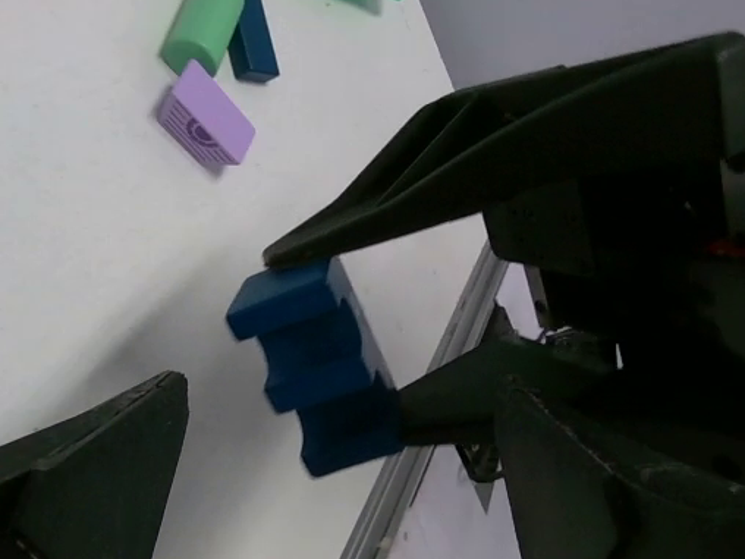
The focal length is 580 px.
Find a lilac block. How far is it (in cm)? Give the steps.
Location: (206, 122)
Edge pixels: (171, 86), (244, 159)
Size in the image = √((244 - 171)² + (159 - 86)²) = 103 px
True size ≈ 5.4 cm
Distance from the camera = focal length × true size / size in the image = 580 × 5.4 / 103 = 30.4 cm
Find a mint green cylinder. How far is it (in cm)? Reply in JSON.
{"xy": [201, 19], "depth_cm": 31.7}
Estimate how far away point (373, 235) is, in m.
0.152
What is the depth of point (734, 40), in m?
0.103
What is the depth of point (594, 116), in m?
0.120
